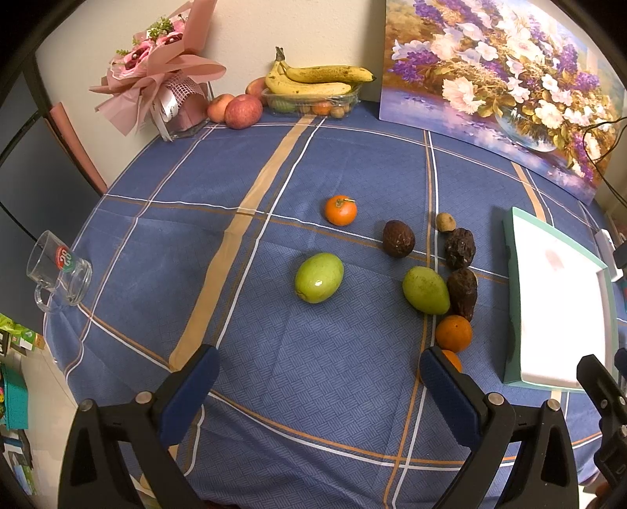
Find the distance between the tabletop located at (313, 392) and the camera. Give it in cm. 19.0 cm
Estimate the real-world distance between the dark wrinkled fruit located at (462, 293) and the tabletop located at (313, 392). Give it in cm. 15.9 cm
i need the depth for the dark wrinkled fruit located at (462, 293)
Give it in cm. 18.8 cm
